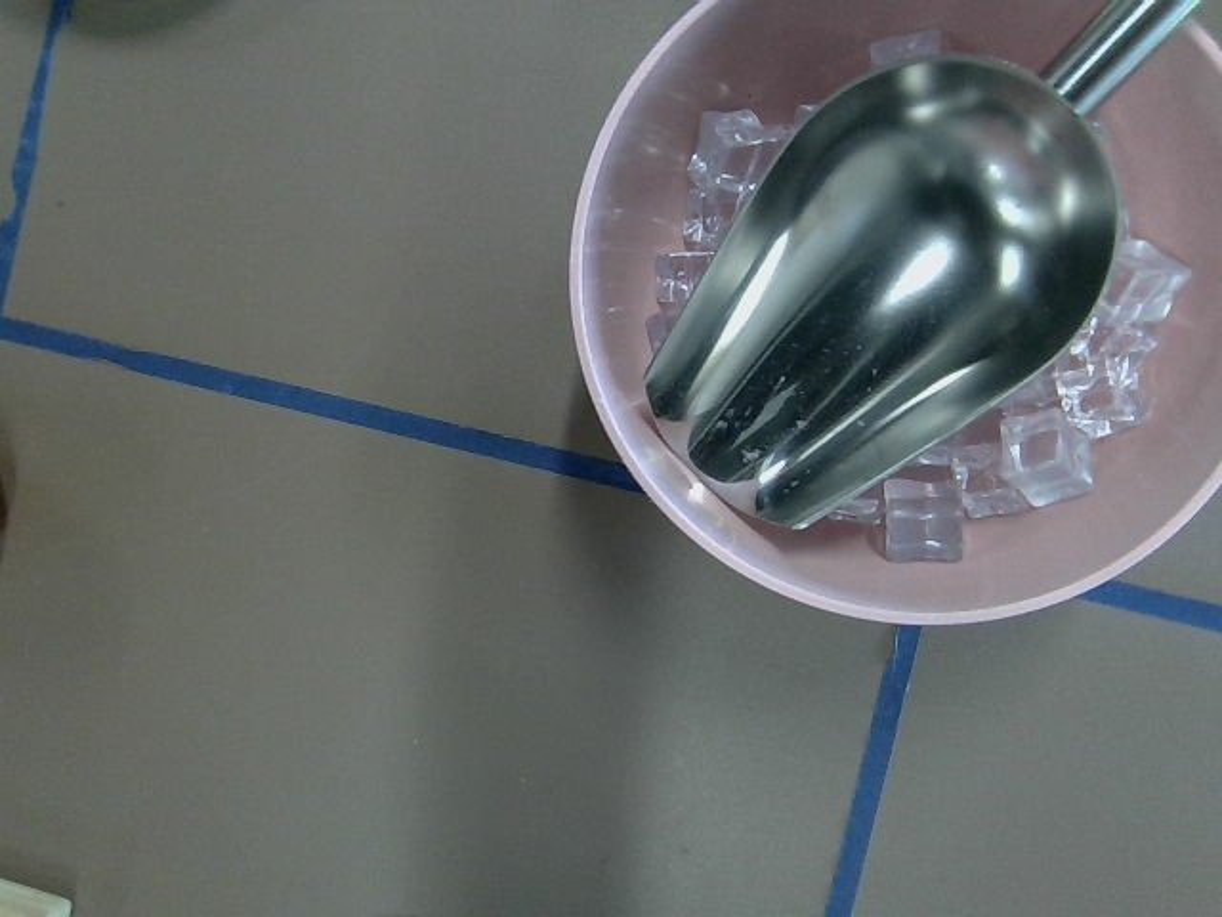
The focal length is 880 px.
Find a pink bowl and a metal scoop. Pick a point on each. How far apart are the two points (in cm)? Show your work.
Pink bowl: pixel (766, 56), depth ≈ 29.4 cm
Metal scoop: pixel (919, 253), depth ≈ 25.4 cm
Gap in the image plane ≈ 8.4 cm
Depth gap = 29.4 - 25.4 = 4.0 cm
Distance = √(gap in the image plane² + depth gap²) = √(8.4² + 4.0²) = 9.3 cm
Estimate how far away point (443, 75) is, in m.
0.359
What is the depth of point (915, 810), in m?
0.342
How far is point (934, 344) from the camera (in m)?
0.259
